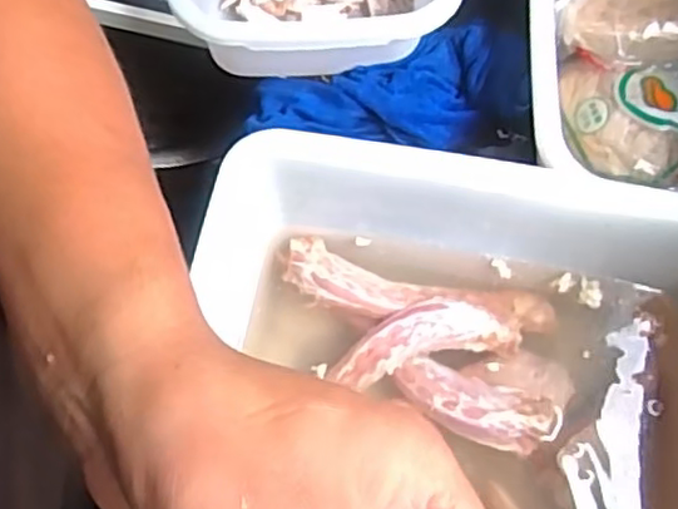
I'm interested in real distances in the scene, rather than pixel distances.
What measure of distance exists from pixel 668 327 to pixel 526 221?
133 millimetres

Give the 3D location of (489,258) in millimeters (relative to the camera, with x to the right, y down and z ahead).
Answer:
(114, 3, 596)

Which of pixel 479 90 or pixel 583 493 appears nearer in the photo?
pixel 583 493

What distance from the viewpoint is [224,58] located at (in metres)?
0.712

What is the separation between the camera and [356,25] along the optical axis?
618 millimetres

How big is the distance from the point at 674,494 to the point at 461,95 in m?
0.346

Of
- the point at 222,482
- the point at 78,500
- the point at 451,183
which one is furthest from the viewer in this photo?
the point at 451,183

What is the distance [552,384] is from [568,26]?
279 mm

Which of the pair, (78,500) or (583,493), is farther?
(583,493)

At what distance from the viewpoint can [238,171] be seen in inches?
21.69

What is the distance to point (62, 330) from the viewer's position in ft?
0.738

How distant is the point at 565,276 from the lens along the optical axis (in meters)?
0.591

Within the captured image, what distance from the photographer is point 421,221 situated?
583mm

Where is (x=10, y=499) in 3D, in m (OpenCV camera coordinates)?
(-0.116, 0.086, 0.271)

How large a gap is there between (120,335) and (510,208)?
15.09 inches

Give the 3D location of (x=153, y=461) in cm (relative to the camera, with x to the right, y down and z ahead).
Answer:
(-4.6, 5.1, 19.0)

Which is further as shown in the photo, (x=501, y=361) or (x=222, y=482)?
(x=501, y=361)

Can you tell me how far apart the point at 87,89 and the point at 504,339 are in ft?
1.278

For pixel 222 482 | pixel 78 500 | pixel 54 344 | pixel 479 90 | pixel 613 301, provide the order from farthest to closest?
pixel 479 90, pixel 613 301, pixel 78 500, pixel 54 344, pixel 222 482

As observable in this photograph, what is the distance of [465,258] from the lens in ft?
1.971

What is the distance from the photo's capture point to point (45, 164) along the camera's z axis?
0.255m

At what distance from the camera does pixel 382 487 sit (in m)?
0.199

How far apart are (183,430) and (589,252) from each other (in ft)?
1.450
